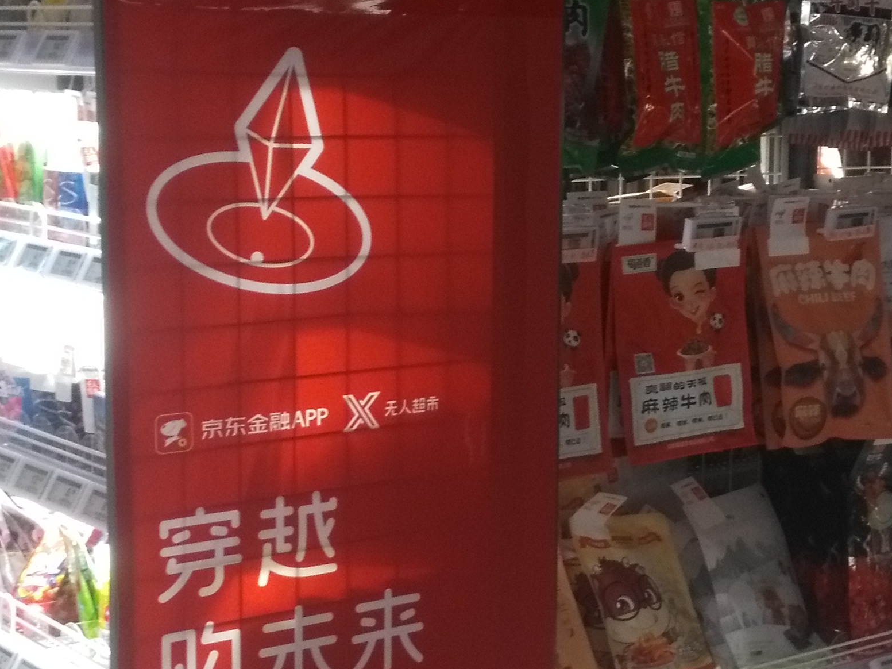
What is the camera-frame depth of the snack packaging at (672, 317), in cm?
205.8
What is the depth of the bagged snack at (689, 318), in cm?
205.8
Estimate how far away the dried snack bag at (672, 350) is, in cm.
205.8
